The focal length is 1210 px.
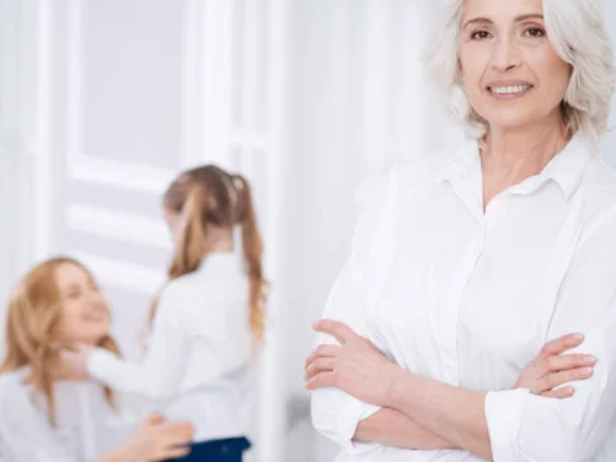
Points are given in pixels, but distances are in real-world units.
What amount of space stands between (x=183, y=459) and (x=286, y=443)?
4.23ft

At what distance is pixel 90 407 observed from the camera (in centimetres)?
337

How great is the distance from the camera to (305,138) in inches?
170

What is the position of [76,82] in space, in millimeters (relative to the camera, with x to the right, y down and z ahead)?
(-848, -545, 4419)

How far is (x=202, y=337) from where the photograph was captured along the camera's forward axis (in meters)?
3.31

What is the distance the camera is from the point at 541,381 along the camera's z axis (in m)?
1.68

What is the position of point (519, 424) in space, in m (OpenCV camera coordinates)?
(0.29, 0.27, 1.67)

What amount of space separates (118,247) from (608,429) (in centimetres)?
287

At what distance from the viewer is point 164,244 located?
422cm

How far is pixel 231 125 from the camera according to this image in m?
4.12

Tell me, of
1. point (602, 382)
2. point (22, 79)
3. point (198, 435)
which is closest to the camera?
point (602, 382)

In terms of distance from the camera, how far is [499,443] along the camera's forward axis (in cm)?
168

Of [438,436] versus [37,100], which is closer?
[438,436]

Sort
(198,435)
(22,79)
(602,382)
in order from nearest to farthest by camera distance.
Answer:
(602,382), (198,435), (22,79)

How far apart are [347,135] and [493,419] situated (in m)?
2.55

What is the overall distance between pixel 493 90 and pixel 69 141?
2958 mm

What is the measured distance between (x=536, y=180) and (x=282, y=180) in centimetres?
224

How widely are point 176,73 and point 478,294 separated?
9.66 feet

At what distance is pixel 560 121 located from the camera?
1.86 m

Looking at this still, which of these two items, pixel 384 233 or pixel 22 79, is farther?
pixel 22 79

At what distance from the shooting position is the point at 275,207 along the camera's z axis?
13.1ft

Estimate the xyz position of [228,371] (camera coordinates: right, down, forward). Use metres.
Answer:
(-0.22, 0.39, 3.34)

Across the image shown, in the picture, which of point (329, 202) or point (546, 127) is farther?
point (329, 202)
